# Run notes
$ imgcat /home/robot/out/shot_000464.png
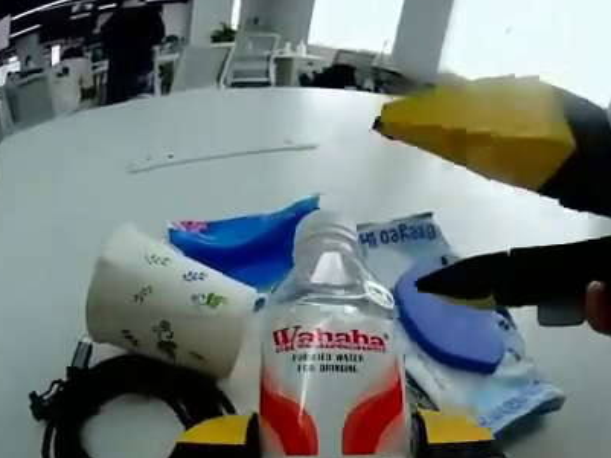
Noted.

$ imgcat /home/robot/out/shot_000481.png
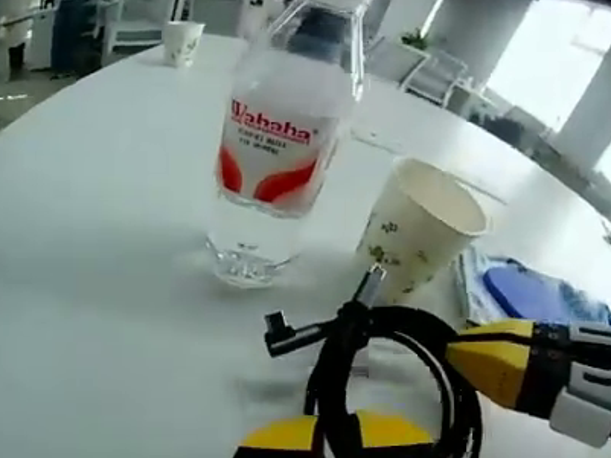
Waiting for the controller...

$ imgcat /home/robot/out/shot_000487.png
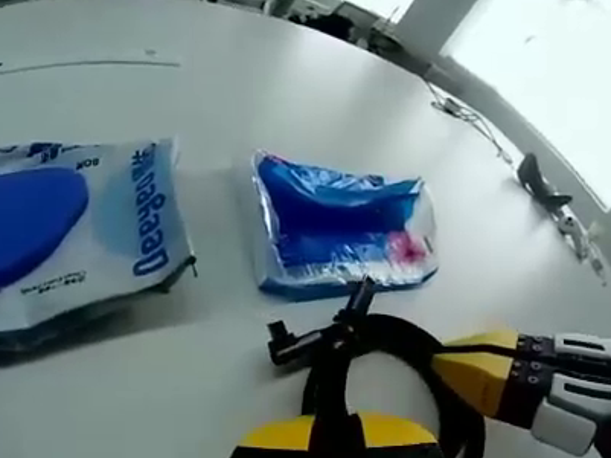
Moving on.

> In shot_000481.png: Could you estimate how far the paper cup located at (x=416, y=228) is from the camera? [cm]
16.8
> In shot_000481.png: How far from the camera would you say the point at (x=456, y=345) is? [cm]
14.3
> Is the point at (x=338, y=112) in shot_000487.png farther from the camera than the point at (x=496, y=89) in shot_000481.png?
no
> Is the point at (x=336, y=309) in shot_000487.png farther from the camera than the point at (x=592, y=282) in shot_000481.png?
no
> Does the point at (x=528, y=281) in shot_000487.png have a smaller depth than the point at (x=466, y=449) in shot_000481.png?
no
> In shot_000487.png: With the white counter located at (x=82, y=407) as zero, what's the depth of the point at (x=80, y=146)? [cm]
7.5
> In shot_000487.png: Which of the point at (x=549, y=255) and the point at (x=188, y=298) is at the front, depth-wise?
point at (x=188, y=298)
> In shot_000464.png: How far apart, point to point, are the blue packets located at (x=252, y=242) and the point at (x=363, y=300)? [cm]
15.8
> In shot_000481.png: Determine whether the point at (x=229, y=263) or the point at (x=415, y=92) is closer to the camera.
point at (x=229, y=263)
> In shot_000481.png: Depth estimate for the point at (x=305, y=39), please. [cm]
11.1
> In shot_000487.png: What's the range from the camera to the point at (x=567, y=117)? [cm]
146.6
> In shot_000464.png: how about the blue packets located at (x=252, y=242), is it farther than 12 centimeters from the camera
yes
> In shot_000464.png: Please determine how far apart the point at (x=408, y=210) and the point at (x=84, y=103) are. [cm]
262.4
